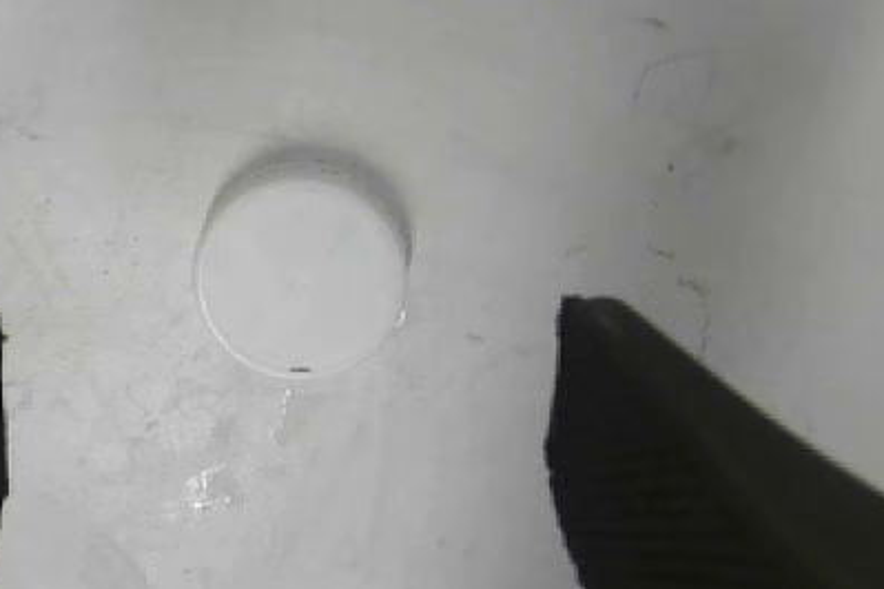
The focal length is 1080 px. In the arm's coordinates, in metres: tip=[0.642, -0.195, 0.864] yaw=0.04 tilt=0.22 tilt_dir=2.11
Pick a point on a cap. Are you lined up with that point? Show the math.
Cap: pixel (302, 275)
Where the gripper would land: (318, 194)
Offset right in the picture ≈ -0.003 m
Offset up in the picture ≈ -0.016 m
Picture right, in the arm's axes = (cos(yaw), sin(yaw)) = (cos(0.04), sin(0.04)) = (0.999, 0.040)
Picture up, in the arm's axes = (-sin(yaw), cos(yaw)) = (-0.040, 0.999)
Move = offset right · picture right + offset up · picture up = -0.003 · (0.999, 0.040) + (-0.016) · (-0.040, 0.999) = (-0.002, -0.016) m
New position = tip + move = (0.642, -0.195) + (-0.002, -0.016) = (0.640, -0.211) m
Distance to move = √((-0.002)² + (-0.016)²) = 0.016 m
Lined up (within 0.02 m)? 0.016 < 0.02, so yes
